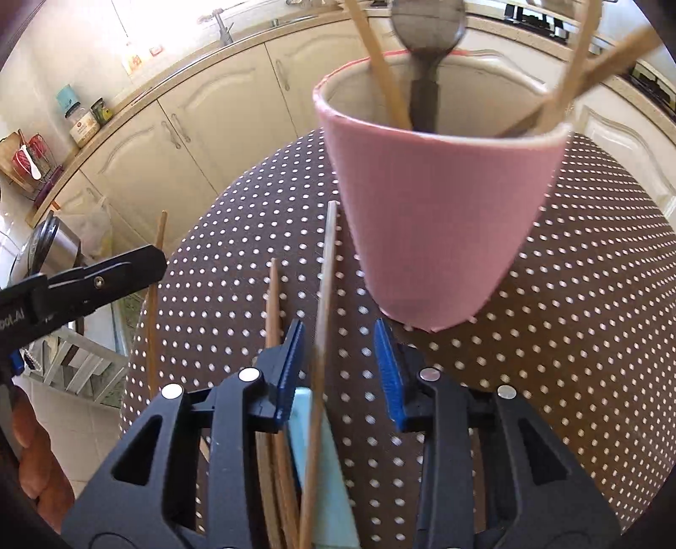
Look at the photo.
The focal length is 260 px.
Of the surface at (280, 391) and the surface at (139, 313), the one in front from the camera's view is the surface at (280, 391).
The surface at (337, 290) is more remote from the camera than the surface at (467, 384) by 44mm.
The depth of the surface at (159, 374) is 143mm.
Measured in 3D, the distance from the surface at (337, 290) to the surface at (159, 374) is 147mm.
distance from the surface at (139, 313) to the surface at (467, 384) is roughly 1156mm
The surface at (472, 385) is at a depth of 111mm.
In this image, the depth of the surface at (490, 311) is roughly 129mm.
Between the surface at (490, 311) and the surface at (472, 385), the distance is 43mm.
